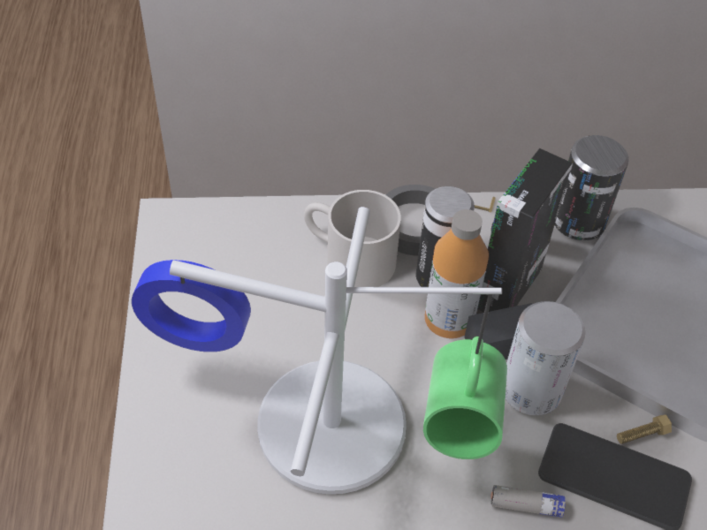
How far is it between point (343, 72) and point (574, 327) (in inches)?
24.54

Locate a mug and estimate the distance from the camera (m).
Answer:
(378, 227), 1.150 m

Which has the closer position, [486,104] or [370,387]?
[370,387]

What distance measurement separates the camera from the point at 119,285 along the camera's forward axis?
2061mm

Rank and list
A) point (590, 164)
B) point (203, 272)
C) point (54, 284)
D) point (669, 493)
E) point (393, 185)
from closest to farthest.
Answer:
point (203, 272), point (669, 493), point (590, 164), point (393, 185), point (54, 284)

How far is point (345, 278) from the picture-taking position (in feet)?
2.645

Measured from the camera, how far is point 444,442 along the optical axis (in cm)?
90.7

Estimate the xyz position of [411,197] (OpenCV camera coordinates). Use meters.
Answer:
(0.072, -0.085, 1.205)

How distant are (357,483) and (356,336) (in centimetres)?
18.6

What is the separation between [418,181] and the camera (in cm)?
160.2

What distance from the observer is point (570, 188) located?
3.706ft

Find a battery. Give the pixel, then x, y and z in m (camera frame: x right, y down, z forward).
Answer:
(528, 501), at (0.171, 0.231, 0.941)

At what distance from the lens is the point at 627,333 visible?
43.04 inches

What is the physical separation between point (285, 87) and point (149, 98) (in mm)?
1103

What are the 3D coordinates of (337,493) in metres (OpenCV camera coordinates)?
(-0.016, 0.227, 0.957)

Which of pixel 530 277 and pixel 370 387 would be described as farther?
pixel 530 277

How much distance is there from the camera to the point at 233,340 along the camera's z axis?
0.916 m

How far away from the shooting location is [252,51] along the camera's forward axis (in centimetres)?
137.5

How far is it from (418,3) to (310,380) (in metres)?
0.584
